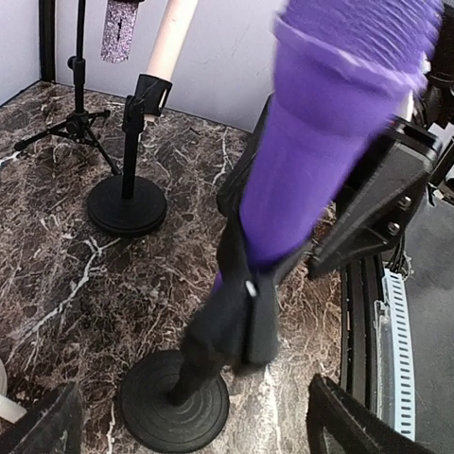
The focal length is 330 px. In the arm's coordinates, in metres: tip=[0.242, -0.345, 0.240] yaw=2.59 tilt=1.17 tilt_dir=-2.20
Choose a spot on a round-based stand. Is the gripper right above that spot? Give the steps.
Round-based stand: pixel (165, 427)
Spot straight below the gripper: (151, 447)
Gap right in the picture ~ 0.012 m
Gap up in the picture ~ 0.019 m
Picture right, in the arm's axes = (cos(yaw), sin(yaw)) = (cos(2.59), sin(2.59)) = (-0.852, 0.524)
Picture up, in the arm's axes = (-sin(yaw), cos(yaw)) = (-0.524, -0.852)
Move = gap right * picture right + gap up * picture up = 0.012 * (-0.852, 0.524) + 0.019 * (-0.524, -0.852) = (-0.020, -0.010) m
New position = tip + move = (0.242, -0.345) + (-0.020, -0.010) = (0.222, -0.355) m
Length of the move = sqrt((-0.020)**2 + (-0.010)**2) = 0.022 m
Lined up (within 0.02 m)? 0.022 >= 0.02, so no
